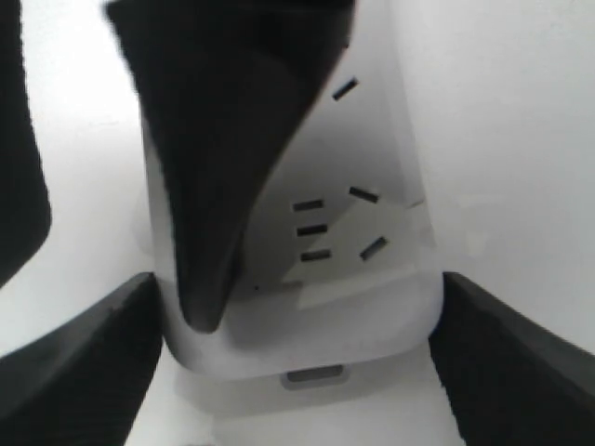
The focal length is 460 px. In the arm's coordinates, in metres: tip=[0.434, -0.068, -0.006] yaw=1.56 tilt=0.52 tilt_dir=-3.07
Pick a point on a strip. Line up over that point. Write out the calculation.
Strip: pixel (374, 248)
Spot straight below the gripper: (302, 324)
Offset right in the image ≈ 0.017 m
Offset up in the image ≈ 0.018 m
Image right, in the arm's axes = (cos(yaw), sin(yaw)) = (cos(1.56), sin(1.56)) = (0.011, 1.000)
Image up, in the arm's axes = (-sin(yaw), cos(yaw)) = (-1.000, 0.011)
Move = offset right × image right + offset up × image up = 0.017 × (0.011, 1.000) + 0.018 × (-1.000, 0.011) = (-0.018, 0.017) m
Goal = tip + move = (0.434, -0.068) + (-0.018, 0.017) = (0.416, -0.051) m
Length of the move = √((-0.018)² + 0.017²) = 0.025 m
Lined up already (within 0.02 m)? 0.025 ≥ 0.02, so no
